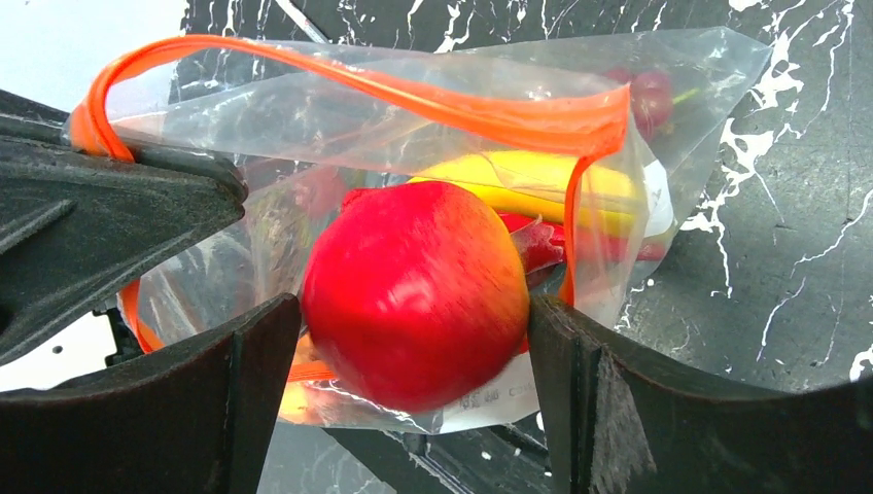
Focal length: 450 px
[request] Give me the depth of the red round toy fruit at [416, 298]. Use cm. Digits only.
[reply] 11.8
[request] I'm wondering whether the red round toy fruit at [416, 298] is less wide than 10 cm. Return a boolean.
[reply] True
